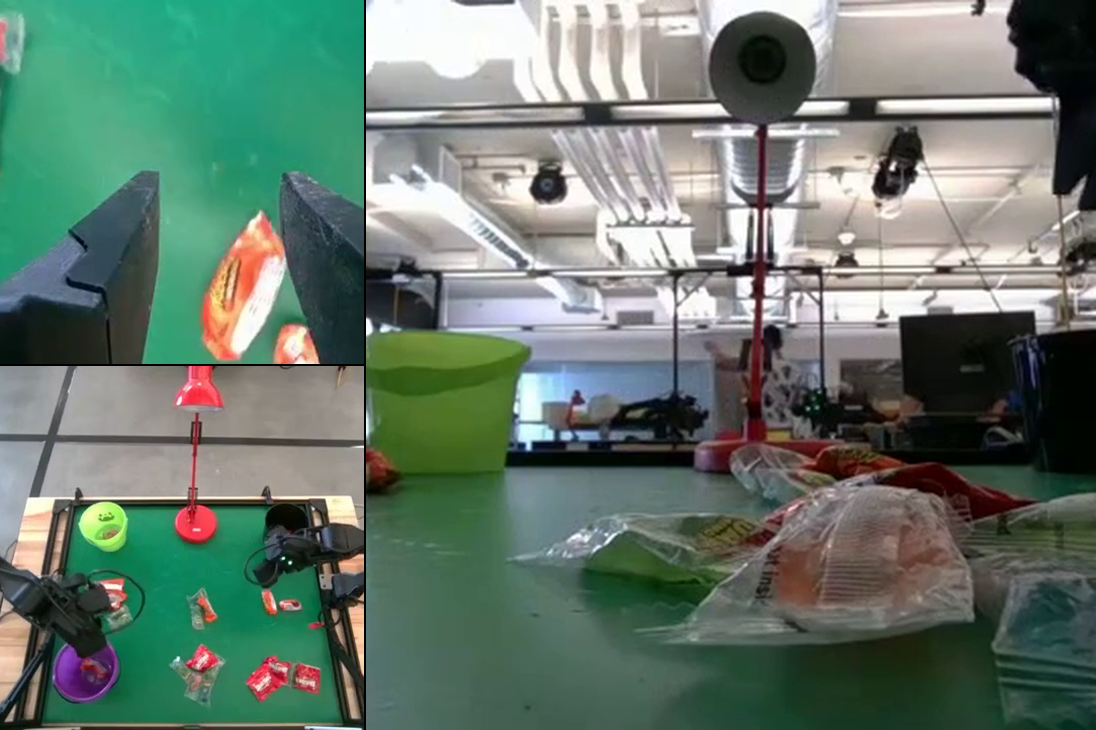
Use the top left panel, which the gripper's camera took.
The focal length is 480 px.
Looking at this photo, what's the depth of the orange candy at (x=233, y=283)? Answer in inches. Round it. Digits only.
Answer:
11
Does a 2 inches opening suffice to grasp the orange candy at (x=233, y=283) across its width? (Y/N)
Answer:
Y.
